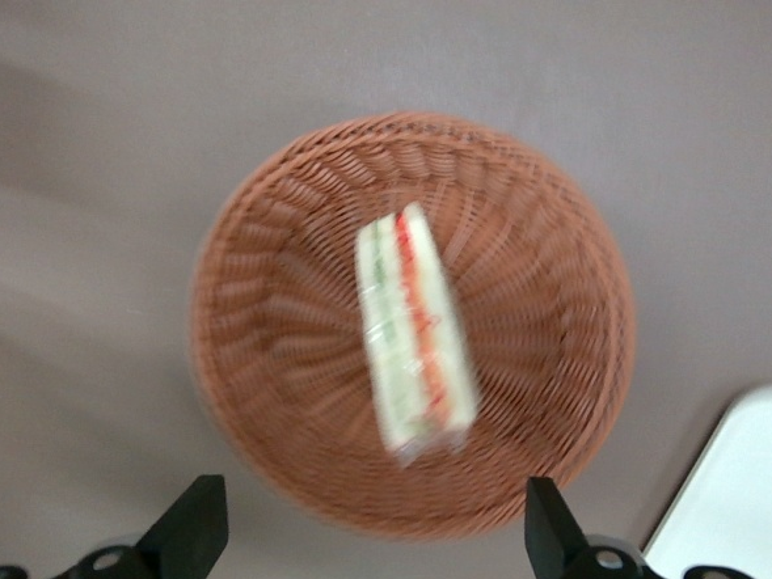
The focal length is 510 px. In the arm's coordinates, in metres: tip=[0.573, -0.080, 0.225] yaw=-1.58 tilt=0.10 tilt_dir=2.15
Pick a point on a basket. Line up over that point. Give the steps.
Basket: pixel (532, 261)
Spot straight below the gripper: (411, 373)
Gap right in the image ~ 0.076 m
Gap up in the image ~ 0.049 m
Image right, in the arm's axes = (cos(yaw), sin(yaw)) = (cos(-1.58), sin(-1.58)) = (-0.009, -1.000)
Image up, in the arm's axes = (-sin(yaw), cos(yaw)) = (1.000, -0.009)
Move = gap right * image right + gap up * image up = 0.076 * (-0.009, -1.000) + 0.049 * (1.000, -0.009) = (0.048, -0.076) m
Target = tip + move = (0.573, -0.080) + (0.048, -0.076) = (0.621, -0.156) m
Length of the move = sqrt(0.048**2 + (-0.076)**2) = 0.090 m
Already lined up (within 0.02 m)? 0.090 >= 0.02, so no
